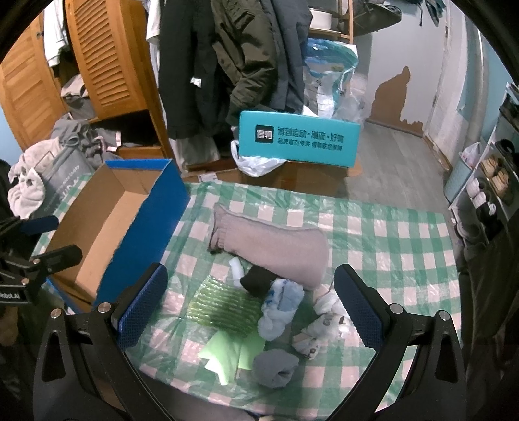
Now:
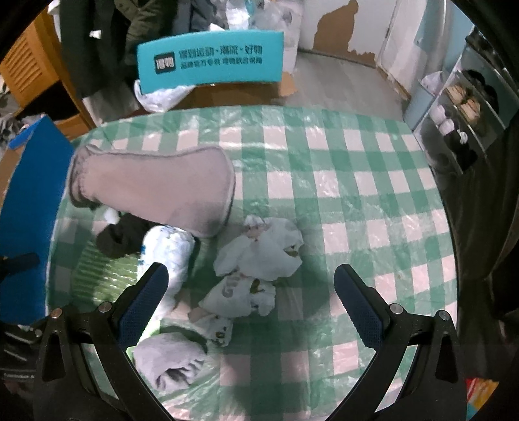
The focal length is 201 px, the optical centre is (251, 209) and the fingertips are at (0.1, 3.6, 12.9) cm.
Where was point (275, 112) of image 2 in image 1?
[357, 206]
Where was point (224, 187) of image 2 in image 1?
[324, 259]
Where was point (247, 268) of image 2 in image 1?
[337, 310]
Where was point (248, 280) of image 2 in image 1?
[338, 316]
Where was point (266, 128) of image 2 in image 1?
[349, 218]
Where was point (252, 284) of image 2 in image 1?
[339, 319]
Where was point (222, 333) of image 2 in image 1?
[314, 350]
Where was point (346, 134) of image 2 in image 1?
[399, 225]
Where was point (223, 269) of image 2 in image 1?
[322, 310]
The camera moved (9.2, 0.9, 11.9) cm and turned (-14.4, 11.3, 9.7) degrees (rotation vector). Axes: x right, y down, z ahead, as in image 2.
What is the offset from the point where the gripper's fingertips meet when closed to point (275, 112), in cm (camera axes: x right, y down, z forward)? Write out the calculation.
Same point in image 1: (357, 206)
Lens distortion: too large to triangulate
Depth ≈ 26.1 cm
Right of the camera ≈ 3.5 cm
Down from the camera ≈ -13.8 cm
Offset = (right, down, depth) - fingertips = (3.5, -13.8, 26.1) - (0.1, 3.6, 12.9) = (3.4, -17.4, 13.2) cm
Is that point where the fingertips would close? no
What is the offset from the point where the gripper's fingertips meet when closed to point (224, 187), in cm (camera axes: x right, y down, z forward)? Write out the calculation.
Same point in image 1: (324, 259)
Lens distortion: too large to triangulate
Depth ≈ 21.7 cm
Right of the camera = (x - centre x) · depth / focal length = (224 - 251) · 21.7 / 201 = -2.9 cm
Down from the camera = (y - centre y) · depth / focal length = (187 - 209) · 21.7 / 201 = -2.4 cm
Offset = (right, down, depth) - fingertips = (-2.9, -2.4, 21.7) - (0.1, 3.6, 12.9) = (-3.0, -6.0, 8.8) cm
Is that point where the fingertips would close? no
